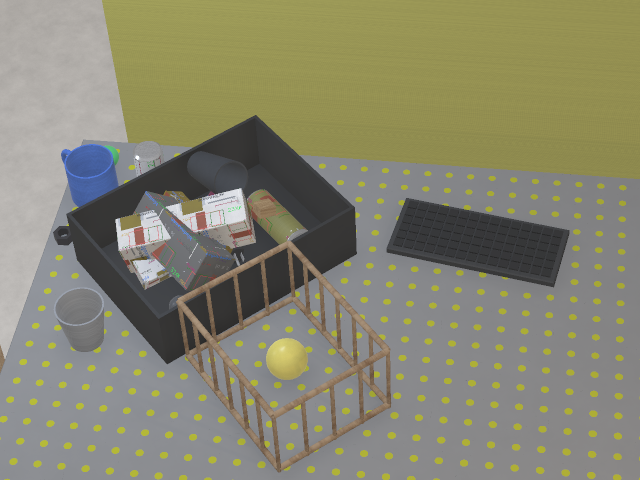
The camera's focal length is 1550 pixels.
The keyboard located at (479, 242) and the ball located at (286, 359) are 44 centimetres apart.
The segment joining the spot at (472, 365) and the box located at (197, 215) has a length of 53 centimetres.
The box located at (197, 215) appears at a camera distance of 263 centimetres.
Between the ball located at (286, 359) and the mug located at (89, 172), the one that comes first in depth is the ball.
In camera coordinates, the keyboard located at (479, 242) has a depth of 274 centimetres.
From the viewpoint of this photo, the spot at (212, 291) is 256 centimetres away.
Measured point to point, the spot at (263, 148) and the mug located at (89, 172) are 33 centimetres apart.
